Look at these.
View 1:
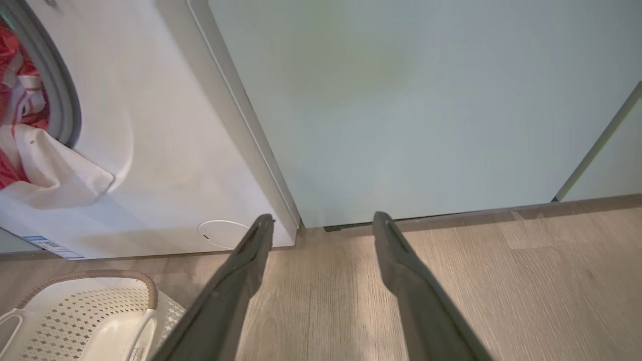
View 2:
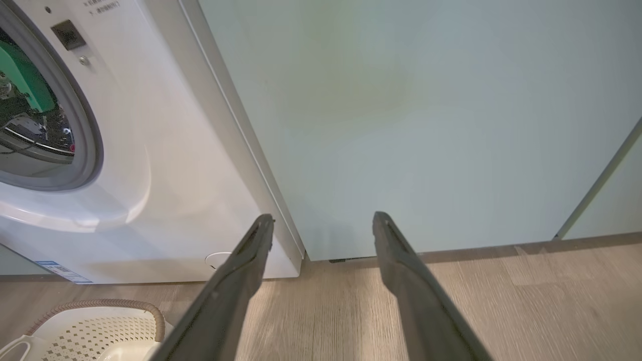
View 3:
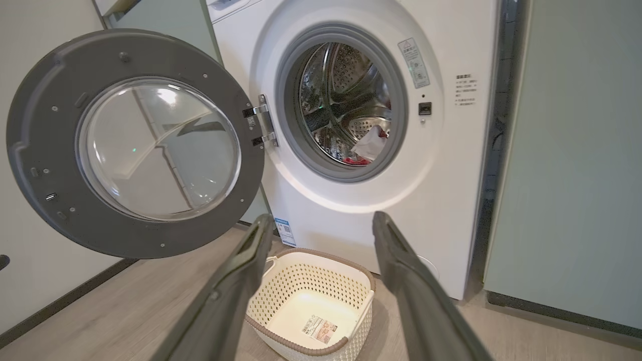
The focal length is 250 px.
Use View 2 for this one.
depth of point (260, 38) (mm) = 197
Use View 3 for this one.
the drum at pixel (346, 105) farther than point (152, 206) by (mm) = 360
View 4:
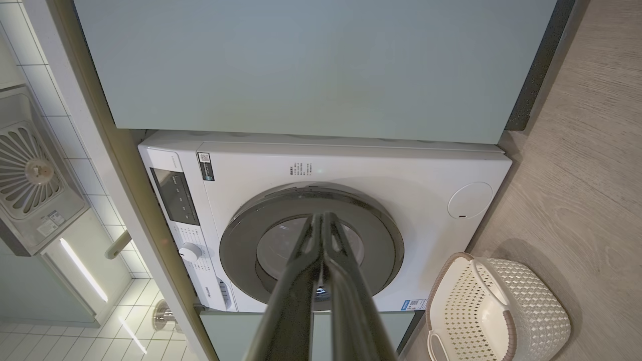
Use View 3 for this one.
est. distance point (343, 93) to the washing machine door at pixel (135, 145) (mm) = 619
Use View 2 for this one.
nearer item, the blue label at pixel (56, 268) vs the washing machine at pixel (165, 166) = washing machine
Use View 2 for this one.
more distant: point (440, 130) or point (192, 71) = point (440, 130)
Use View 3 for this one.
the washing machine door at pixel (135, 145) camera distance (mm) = 458
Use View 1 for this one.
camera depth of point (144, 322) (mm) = 304
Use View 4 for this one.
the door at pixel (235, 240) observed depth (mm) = 610
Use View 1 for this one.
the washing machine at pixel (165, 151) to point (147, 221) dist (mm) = 200
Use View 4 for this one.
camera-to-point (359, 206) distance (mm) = 545
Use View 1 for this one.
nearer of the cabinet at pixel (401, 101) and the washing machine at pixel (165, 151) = cabinet
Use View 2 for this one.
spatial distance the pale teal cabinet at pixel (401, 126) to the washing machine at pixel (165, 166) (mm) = 272
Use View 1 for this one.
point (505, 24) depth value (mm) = 199
